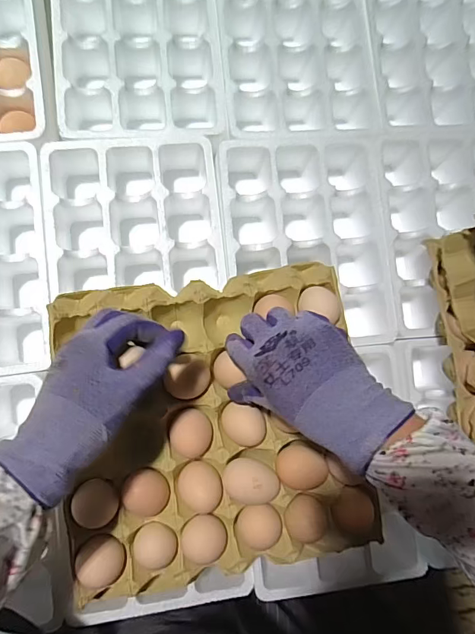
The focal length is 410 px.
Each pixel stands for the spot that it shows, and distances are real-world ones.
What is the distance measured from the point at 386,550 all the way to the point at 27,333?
462mm

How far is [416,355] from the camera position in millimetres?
540

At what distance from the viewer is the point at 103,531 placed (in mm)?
372

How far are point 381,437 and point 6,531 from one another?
0.786 ft

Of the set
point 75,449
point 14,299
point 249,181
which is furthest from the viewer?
point 249,181

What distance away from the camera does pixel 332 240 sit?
464 millimetres

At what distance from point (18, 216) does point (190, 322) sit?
0.255 metres

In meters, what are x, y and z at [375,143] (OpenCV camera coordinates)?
(0.161, -0.204, 0.481)

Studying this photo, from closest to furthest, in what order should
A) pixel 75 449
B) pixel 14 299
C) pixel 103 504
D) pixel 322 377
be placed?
pixel 75 449 → pixel 322 377 → pixel 103 504 → pixel 14 299

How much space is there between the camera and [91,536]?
0.371 meters

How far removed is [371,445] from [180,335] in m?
0.153

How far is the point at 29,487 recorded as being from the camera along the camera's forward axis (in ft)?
0.805

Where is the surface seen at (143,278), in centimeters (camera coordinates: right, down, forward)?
(-11.3, -4.7, 48.6)

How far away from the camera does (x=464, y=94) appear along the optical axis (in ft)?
1.676

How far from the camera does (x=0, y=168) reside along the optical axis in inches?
17.97

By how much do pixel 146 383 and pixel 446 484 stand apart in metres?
0.204

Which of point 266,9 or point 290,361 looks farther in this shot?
point 266,9

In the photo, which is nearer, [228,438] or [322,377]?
[322,377]

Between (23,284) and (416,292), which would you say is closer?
(23,284)

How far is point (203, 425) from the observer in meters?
0.395

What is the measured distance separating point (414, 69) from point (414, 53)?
0.018 metres

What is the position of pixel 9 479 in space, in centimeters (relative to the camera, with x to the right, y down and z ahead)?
(-13.9, 9.8, 24.6)

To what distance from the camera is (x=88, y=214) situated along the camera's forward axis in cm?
50.0
